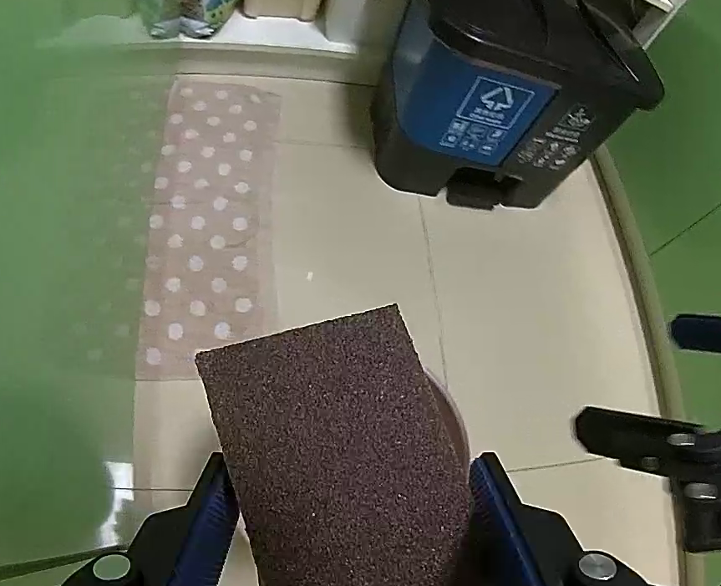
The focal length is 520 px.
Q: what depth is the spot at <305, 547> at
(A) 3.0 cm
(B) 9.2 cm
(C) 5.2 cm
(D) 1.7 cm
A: (B)
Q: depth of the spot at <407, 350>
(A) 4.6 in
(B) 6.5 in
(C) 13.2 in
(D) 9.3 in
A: (A)
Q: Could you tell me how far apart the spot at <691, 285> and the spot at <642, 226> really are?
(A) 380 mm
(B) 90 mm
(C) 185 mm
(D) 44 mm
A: (C)
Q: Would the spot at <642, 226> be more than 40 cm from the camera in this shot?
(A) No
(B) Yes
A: (B)
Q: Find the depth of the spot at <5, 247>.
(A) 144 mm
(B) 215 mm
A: (B)
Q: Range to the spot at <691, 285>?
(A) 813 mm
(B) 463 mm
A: (A)
